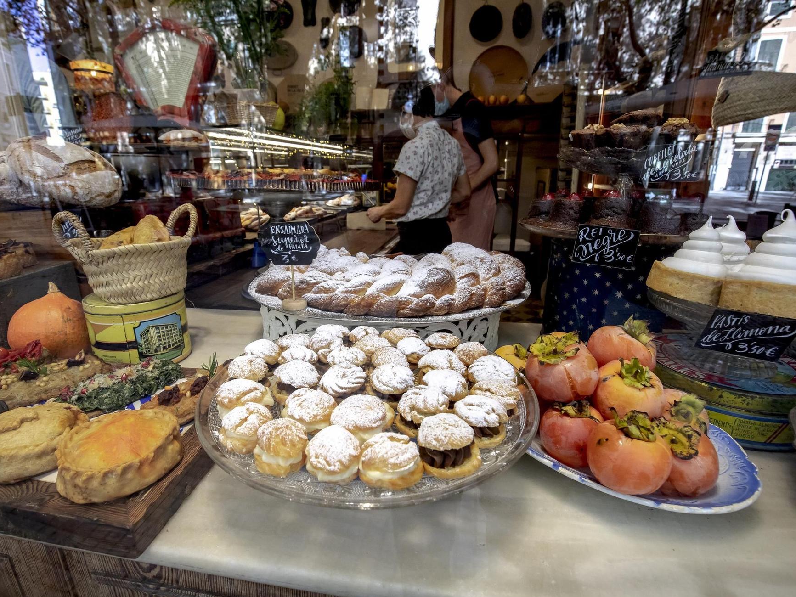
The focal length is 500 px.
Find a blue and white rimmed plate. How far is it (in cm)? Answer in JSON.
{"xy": [711, 502], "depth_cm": 44.1}
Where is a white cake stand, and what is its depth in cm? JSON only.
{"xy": [424, 325], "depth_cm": 69.0}
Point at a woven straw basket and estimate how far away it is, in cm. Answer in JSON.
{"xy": [130, 261], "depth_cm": 71.3}
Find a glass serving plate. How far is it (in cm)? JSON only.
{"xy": [357, 486], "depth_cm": 43.6}
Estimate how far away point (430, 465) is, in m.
0.445
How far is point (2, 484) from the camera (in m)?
0.499
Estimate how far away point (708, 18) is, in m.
1.017
